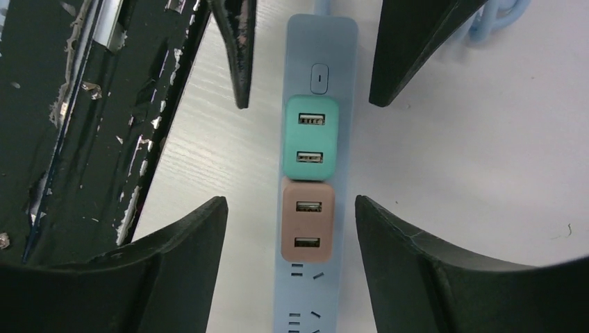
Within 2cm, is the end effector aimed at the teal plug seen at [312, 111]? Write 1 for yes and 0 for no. 0
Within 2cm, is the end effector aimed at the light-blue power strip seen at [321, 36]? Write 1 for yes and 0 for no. 0
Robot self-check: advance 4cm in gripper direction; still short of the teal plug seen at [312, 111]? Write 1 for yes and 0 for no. 0
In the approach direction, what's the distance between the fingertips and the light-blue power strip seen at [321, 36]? The along-axis distance from the fingertips to the light-blue power strip seen at [321, 36] works out to 9.2cm.
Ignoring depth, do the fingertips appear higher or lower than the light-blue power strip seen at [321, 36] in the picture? The fingertips are lower in the picture.
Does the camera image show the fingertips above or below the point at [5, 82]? The fingertips appear below the point at [5, 82] in the camera image.
